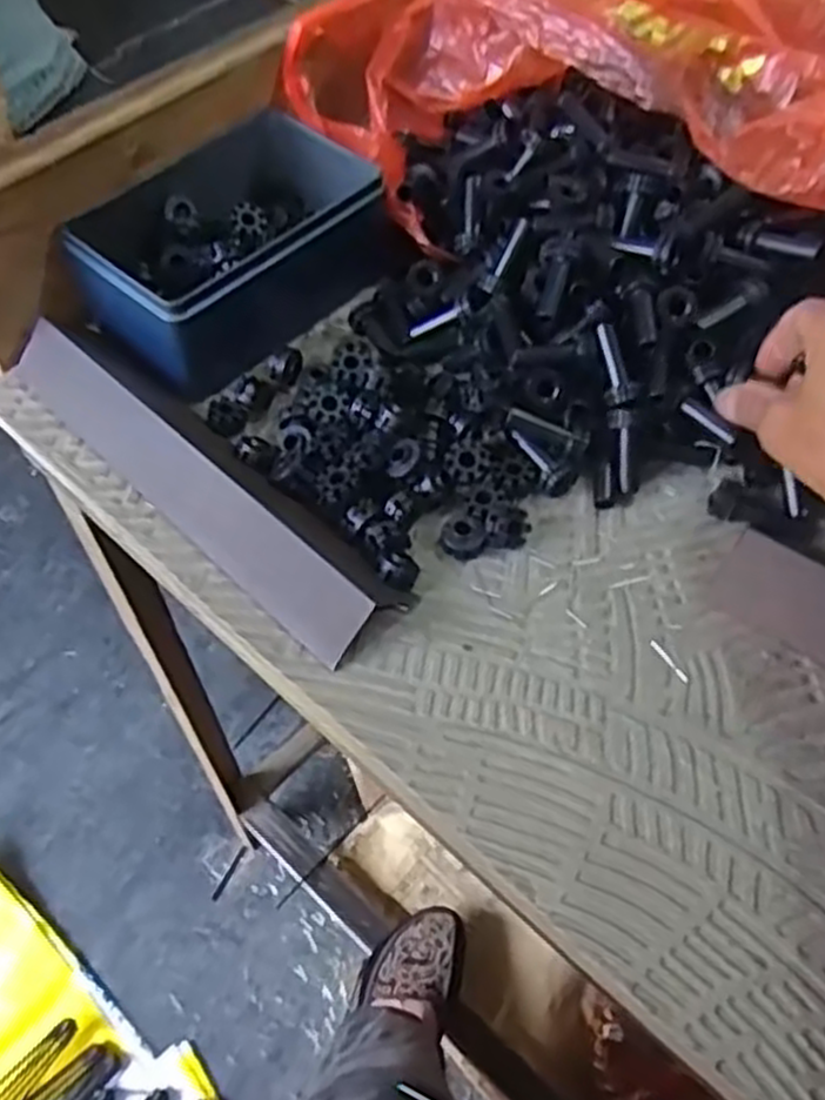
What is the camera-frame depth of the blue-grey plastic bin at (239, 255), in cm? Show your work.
Edges: (96, 325), (375, 166)
Real size across the view ≈ 16.9 cm
Size in the image = √((375 − 96)² + (325 − 166)²) = 321 px
Focal length ≈ 890 px
Depth = focal length × real size ÷ size in the image = 890 × 16.9 ÷ 321 = 46.9 cm
